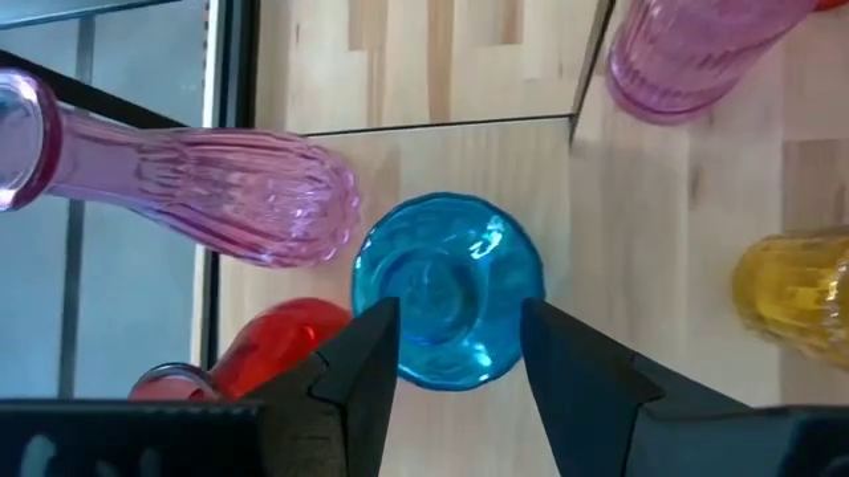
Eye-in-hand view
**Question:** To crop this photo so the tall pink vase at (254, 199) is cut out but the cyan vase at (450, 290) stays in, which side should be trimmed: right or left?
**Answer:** left

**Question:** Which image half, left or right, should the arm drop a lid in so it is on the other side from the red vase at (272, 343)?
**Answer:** right

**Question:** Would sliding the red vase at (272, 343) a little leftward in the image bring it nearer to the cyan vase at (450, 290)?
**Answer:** no

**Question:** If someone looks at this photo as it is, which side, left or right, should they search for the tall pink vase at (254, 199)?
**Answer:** left

